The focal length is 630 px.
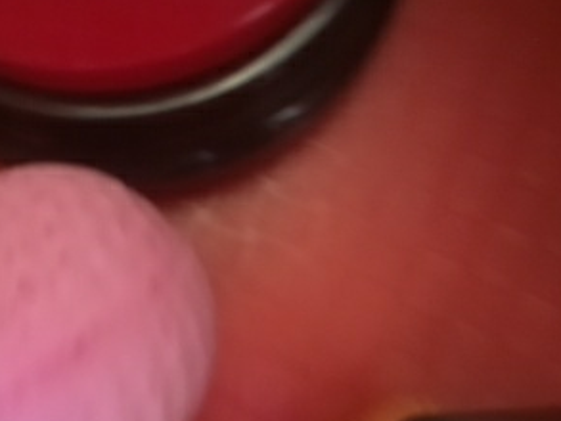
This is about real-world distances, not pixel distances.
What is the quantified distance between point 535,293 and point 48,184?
0.246ft

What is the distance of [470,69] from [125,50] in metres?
0.060

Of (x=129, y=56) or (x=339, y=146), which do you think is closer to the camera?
(x=129, y=56)

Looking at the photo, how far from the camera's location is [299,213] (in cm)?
10.1

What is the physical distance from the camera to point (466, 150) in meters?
0.106

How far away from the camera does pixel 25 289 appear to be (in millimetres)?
65

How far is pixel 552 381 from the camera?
10.2cm

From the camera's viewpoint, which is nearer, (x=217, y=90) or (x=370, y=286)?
(x=217, y=90)

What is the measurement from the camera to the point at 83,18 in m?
0.072

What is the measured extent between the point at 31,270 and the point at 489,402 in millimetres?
72

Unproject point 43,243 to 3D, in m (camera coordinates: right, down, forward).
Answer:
(-0.026, 0.003, 0.067)

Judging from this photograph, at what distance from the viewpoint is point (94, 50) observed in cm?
7.2

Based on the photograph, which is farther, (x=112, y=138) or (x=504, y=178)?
(x=504, y=178)

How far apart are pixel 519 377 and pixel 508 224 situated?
0.023m

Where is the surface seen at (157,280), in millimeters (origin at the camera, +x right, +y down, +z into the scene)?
(-14, 8, 71)

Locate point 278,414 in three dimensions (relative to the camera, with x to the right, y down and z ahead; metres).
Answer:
(0.000, 0.031, 0.095)

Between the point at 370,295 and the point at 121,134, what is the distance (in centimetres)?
4.6

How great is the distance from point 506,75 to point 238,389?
65mm

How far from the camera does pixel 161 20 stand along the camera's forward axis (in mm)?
73

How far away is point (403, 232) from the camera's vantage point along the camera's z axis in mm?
103

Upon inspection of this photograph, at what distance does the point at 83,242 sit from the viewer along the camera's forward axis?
69 mm
